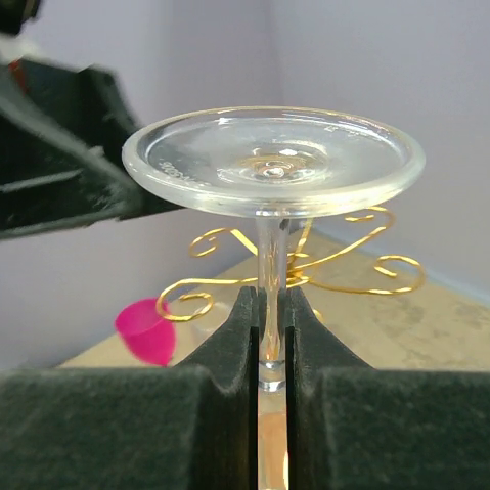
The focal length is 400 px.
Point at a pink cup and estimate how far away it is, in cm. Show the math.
Position in the image: (148, 335)
Edges: (128, 348), (169, 321)
Apparent span = sqrt((169 - 128)^2 + (348 - 321)^2) = 49 px
Real span: about 7.1 cm
Depth = focal length * real span / apparent span = 400 * 7.1 / 49 = 58.0 cm
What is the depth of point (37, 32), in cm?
64.3
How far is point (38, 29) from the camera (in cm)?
64.2
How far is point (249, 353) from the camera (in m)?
0.09
